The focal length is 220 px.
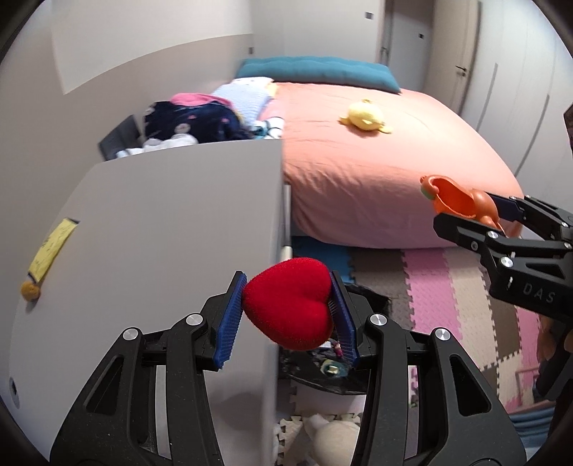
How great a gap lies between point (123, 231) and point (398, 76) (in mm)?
4329

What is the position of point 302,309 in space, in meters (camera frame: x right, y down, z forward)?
(0.006, 0.037, 0.098)

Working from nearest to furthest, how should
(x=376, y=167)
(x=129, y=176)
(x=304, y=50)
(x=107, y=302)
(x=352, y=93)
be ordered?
(x=107, y=302) → (x=129, y=176) → (x=376, y=167) → (x=352, y=93) → (x=304, y=50)

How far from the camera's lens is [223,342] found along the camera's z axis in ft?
0.232

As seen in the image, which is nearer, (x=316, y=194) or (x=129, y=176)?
(x=129, y=176)

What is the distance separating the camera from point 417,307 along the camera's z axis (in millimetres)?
885

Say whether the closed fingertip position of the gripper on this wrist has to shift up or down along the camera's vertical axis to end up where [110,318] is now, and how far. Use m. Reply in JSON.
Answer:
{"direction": "down", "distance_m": 0.065}

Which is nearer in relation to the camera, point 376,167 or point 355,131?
point 376,167

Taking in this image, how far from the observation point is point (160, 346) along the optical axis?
6.5 centimetres

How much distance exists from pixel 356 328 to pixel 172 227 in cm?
25.1

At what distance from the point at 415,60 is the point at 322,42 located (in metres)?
1.964

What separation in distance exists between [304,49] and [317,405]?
10.567 feet

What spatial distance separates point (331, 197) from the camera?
2.693 ft

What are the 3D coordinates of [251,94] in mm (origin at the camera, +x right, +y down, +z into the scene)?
(-172, -631, 898)

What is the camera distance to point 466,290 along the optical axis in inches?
35.41

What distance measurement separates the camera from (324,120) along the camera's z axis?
1.033 m

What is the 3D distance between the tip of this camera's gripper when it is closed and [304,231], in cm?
82.7

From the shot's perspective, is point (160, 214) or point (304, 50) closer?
point (160, 214)

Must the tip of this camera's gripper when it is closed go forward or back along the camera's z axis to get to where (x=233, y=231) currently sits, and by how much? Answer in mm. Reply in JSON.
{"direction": "forward", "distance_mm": 117}

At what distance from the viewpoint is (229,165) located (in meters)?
0.328

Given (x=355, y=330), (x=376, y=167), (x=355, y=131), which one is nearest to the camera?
(x=355, y=330)

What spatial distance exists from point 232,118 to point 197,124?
0.102 m

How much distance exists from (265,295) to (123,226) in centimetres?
27.7

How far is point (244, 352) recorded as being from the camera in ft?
0.542

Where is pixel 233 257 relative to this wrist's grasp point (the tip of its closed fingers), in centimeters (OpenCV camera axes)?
(-5.7, -0.5, 9.6)

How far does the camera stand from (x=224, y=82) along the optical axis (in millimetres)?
1279

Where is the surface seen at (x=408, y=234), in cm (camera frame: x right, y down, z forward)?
(57.5, 2.5, 95.4)
